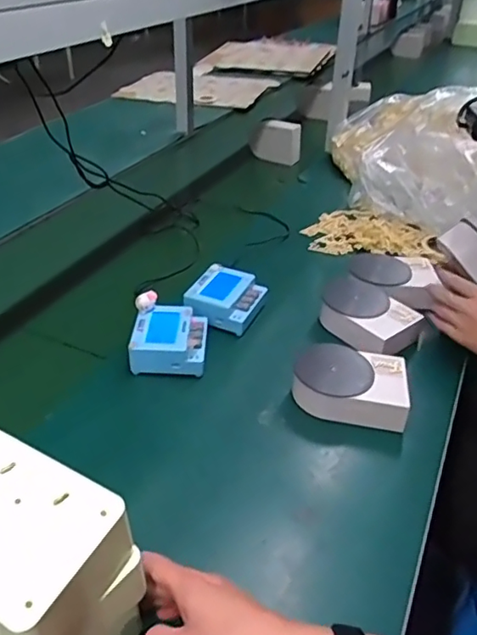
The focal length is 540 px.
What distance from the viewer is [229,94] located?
1830mm

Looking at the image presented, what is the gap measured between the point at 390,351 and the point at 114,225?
1.890 ft

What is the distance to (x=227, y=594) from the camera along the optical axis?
39.9 cm

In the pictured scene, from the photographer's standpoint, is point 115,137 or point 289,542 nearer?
point 289,542

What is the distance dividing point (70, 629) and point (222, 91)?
1.796 meters

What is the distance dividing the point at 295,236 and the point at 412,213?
0.753 feet

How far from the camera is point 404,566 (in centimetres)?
52.5

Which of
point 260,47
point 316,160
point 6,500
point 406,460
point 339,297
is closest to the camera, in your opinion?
point 6,500

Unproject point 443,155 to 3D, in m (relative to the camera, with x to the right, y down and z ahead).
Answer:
(0.405, -0.322, 1.104)

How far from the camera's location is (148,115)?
1.651m

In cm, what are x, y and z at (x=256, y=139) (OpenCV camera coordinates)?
(4.5, -46.2, 141.0)

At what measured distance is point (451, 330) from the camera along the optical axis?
74.7 centimetres

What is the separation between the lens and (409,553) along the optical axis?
538 millimetres

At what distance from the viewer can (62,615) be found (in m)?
0.343

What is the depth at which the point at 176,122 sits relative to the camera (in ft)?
5.140

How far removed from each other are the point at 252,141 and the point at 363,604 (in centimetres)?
116.9

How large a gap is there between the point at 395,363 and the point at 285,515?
24.6cm

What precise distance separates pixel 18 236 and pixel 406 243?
735 millimetres

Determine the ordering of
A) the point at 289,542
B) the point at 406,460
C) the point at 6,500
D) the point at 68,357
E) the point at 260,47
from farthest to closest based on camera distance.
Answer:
the point at 260,47 → the point at 68,357 → the point at 406,460 → the point at 289,542 → the point at 6,500

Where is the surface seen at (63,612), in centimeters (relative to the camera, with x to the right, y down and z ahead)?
(-11.2, 18.9, 34.3)

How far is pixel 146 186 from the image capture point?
4.577 ft

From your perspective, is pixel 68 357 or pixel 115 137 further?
pixel 115 137

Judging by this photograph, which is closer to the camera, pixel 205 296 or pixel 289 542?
pixel 289 542
